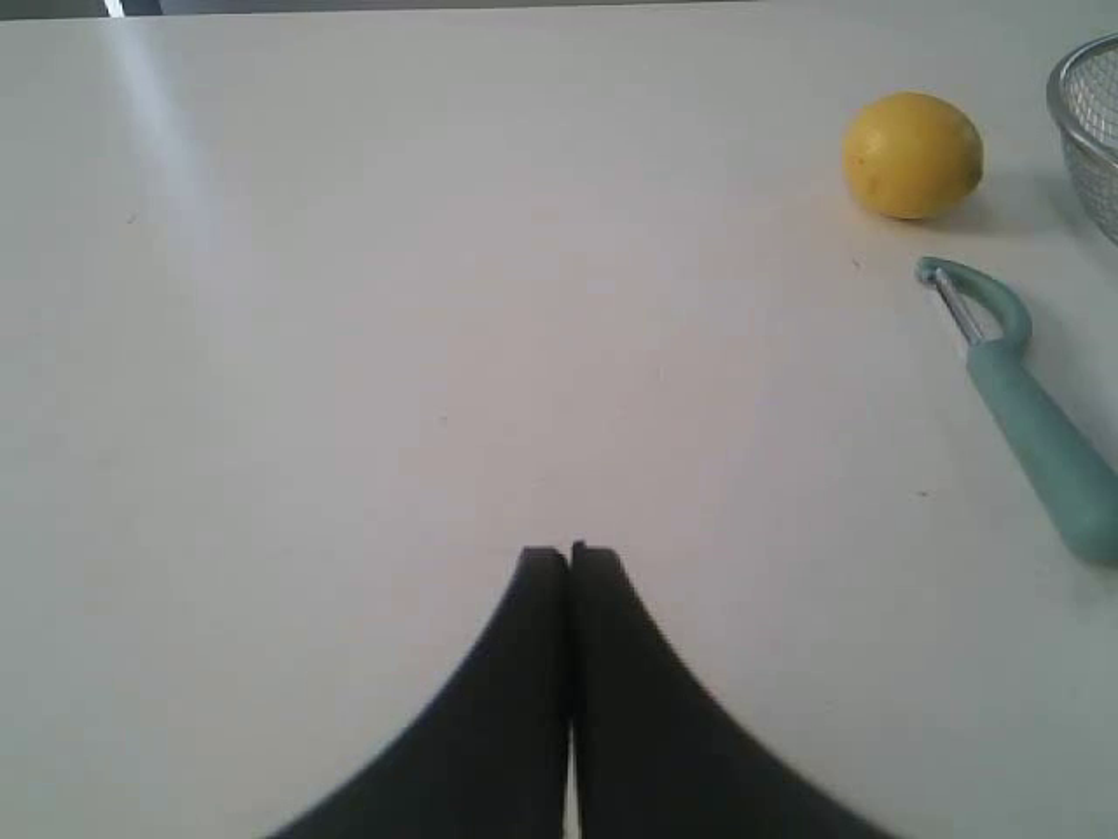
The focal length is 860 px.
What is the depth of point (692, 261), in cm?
40.5
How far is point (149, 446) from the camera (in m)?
0.320
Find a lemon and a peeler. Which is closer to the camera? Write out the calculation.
Lemon: at (910, 154), depth ~ 39.2 cm
Peeler: at (1031, 409), depth ~ 30.4 cm
Compare the depths: 30.4 < 39.2
Answer: peeler
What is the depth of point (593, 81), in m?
0.573
